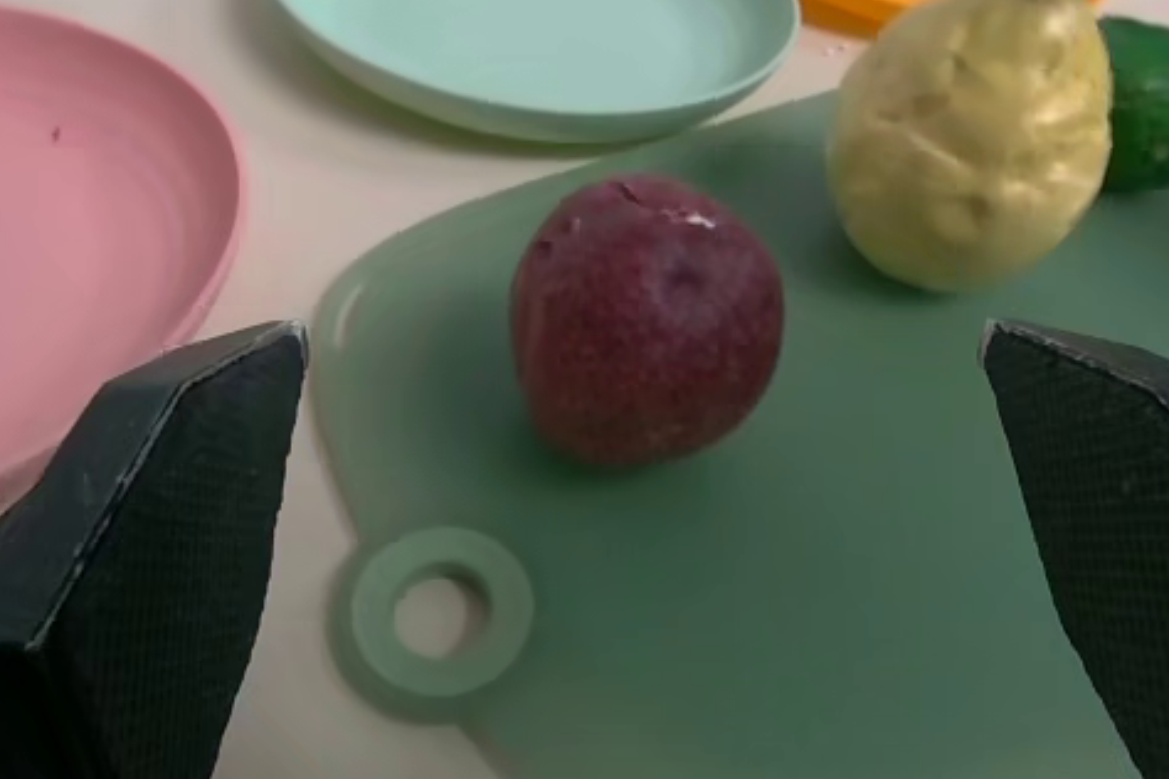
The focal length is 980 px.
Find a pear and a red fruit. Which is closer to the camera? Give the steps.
Pear: pixel (970, 129), depth ≈ 23.0 cm
Red fruit: pixel (647, 292), depth ≈ 17.9 cm
Compare the depths: 17.9 < 23.0
Answer: red fruit
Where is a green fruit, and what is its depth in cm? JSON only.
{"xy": [1167, 82], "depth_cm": 30.0}
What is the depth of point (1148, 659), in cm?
7.4
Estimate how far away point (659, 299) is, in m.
0.179
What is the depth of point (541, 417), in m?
0.194
